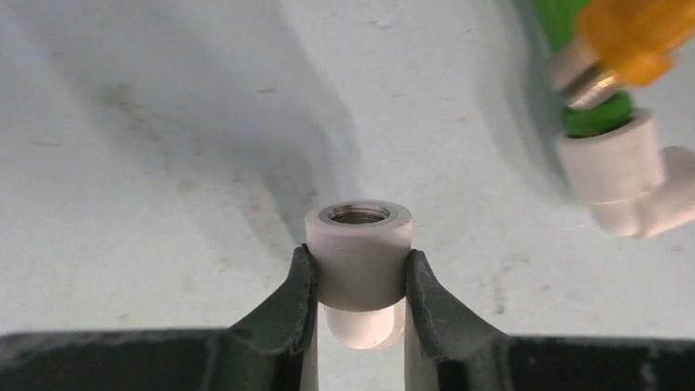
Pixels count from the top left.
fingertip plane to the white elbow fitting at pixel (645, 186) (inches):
1.1
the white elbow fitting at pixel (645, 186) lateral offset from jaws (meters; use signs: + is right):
0.112
